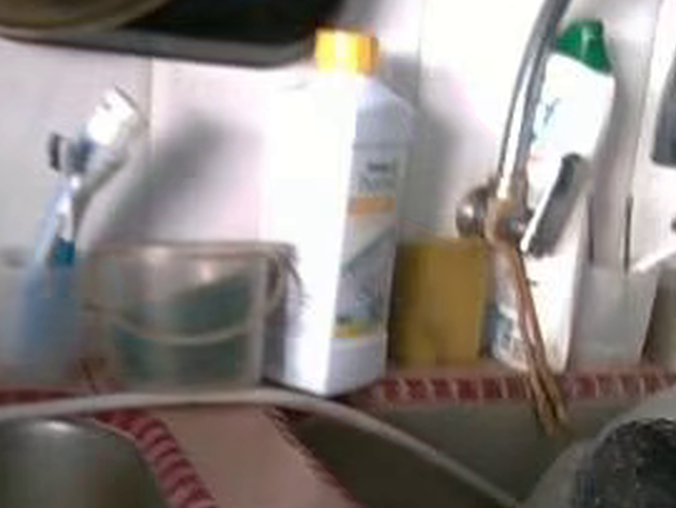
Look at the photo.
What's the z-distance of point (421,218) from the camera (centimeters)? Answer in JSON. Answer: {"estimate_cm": 76.6}
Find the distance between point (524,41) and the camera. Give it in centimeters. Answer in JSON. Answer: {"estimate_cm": 76.9}
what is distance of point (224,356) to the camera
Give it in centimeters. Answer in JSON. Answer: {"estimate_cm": 60.4}
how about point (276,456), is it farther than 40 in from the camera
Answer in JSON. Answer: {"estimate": false}
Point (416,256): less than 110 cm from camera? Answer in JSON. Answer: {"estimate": true}
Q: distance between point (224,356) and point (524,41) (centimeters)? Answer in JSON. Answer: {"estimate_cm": 33.4}
